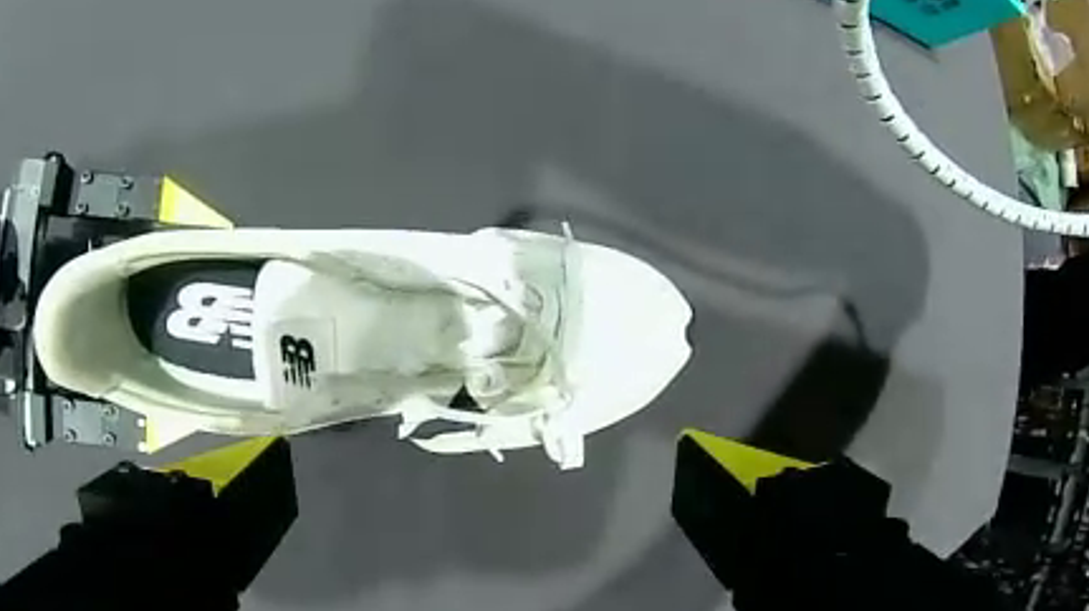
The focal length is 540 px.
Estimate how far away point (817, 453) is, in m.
0.333
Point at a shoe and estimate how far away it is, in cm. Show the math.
Location: (375, 337)
Edge pixels: (352, 422), (371, 231)
Size in the image = sqrt((371 - 352)^2 + (422 - 231)^2) = 192 px
Actual size: about 6.9 cm
Distance = focal length * actual size / size in the image = 540 * 6.9 / 192 = 19.4 cm
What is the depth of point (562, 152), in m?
0.298
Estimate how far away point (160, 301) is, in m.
0.204
